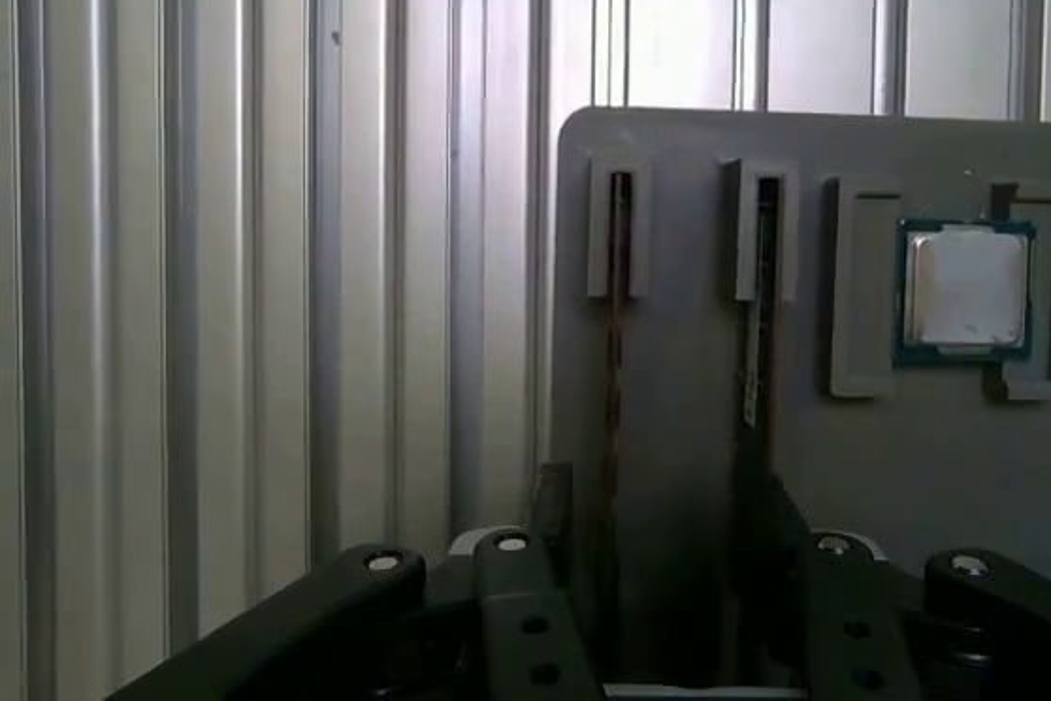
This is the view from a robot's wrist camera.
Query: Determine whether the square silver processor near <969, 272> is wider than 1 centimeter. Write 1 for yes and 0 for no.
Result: 1
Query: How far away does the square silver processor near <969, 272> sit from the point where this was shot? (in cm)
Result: 19.0
